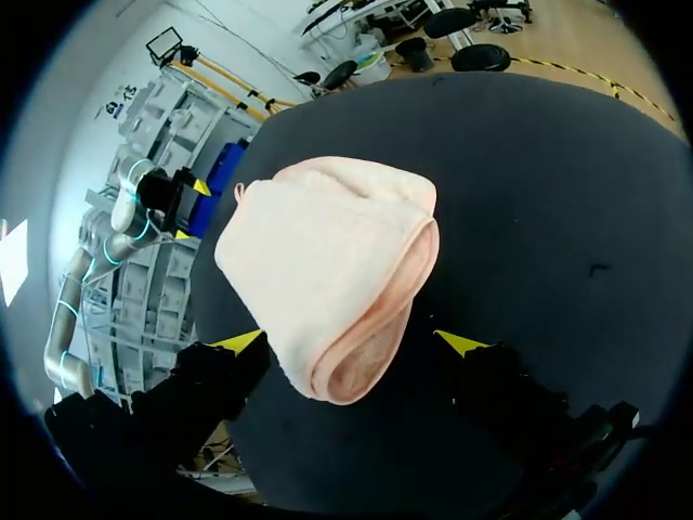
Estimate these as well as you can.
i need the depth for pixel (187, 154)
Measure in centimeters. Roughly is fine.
134 cm
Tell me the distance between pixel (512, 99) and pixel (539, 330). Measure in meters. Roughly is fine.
0.22 m
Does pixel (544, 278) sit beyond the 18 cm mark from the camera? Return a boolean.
false
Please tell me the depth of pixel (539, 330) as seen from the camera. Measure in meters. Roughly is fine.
0.10 m
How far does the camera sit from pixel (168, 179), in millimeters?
333 mm
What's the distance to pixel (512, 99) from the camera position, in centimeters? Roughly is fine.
15 cm
